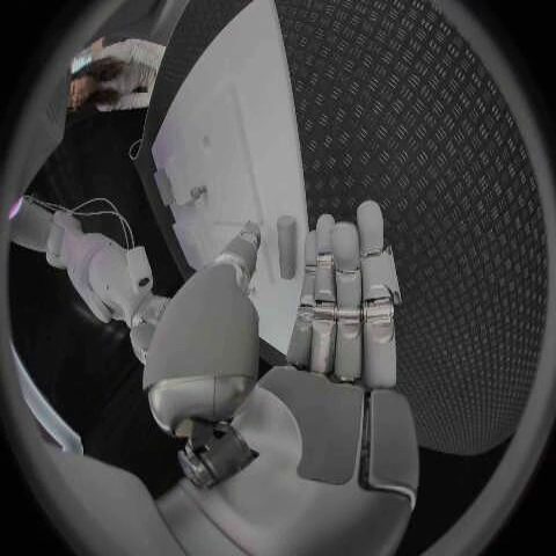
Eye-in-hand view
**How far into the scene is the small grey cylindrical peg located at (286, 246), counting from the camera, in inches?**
Approximately 5.5 inches

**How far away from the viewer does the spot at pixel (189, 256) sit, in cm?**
Approximately 38.2 centimetres

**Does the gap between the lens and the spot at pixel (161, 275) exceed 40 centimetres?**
Yes

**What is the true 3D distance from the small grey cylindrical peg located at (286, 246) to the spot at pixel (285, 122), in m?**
Approximately 0.083 metres

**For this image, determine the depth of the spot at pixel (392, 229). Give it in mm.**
Approximately 91 millimetres

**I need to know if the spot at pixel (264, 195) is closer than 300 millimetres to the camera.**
Yes

